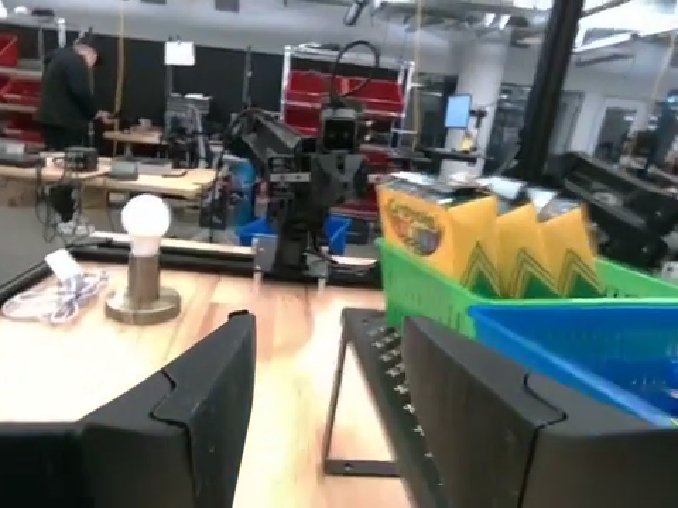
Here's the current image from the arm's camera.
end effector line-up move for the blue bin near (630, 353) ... right 16.7cm, then down 7.2cm
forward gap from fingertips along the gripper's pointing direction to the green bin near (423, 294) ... 13.9cm
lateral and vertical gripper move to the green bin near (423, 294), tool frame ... right 6.4cm, then down 5.2cm
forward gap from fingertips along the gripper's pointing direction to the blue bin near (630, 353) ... 11.0cm
